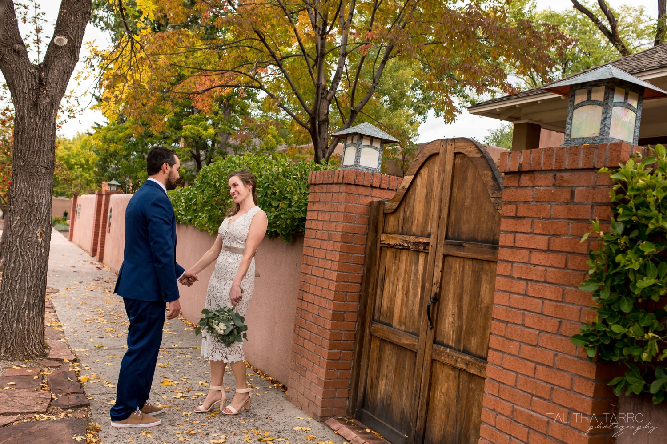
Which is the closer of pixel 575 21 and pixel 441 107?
pixel 441 107

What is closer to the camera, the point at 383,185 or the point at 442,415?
the point at 442,415

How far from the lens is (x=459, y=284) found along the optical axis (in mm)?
3559

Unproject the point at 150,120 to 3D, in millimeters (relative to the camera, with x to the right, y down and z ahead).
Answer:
(-4171, -2321, 12289)

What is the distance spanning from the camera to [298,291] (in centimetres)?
552

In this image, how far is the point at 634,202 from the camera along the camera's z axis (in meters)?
2.23

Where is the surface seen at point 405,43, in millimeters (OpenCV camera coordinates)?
(1234, -3048, 9227)

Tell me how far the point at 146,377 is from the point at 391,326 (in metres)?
1.93

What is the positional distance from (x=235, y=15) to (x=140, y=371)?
7.33 metres

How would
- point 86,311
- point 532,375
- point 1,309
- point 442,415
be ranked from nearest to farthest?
point 532,375 < point 442,415 < point 1,309 < point 86,311

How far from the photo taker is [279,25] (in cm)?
1052

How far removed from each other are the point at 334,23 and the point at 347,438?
8791 mm

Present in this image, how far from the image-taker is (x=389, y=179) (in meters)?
4.82

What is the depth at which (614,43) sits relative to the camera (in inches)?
644

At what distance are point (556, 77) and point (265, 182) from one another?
20.4 meters

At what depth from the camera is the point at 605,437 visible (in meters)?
2.44

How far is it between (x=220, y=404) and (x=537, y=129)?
829 cm

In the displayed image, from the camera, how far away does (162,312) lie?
4211 mm

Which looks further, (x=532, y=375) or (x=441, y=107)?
(x=441, y=107)

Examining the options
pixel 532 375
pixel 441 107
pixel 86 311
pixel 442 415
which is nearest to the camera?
pixel 532 375

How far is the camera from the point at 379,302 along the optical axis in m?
4.43

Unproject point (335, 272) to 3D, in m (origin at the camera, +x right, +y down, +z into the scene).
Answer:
(0.02, 0.43, 4.59)

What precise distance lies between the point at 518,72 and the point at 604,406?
33.0 feet
